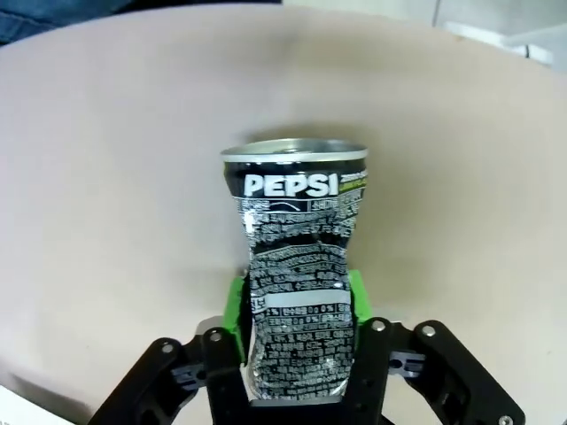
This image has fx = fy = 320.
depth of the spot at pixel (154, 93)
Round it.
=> 13 centimeters
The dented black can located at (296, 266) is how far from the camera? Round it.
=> 12 centimeters
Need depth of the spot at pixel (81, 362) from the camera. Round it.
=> 19 centimeters
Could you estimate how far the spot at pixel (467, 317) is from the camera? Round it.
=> 15 centimeters
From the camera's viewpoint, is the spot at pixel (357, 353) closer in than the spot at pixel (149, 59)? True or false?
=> True
